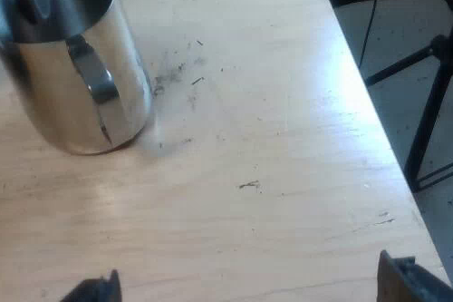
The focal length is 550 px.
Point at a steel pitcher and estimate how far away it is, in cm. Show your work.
Pixel: (68, 67)
Opposite edges: (11, 76), (131, 34)
Size in the image = √((131 - 11)² + (76 - 34)²) = 127 px
Physical size ≈ 6.9 cm
Distance from the camera = focal length × physical size / size in the image = 550 × 6.9 / 127 = 29.9 cm
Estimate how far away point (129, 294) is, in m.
0.295
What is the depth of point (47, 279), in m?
0.303
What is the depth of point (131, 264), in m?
0.305
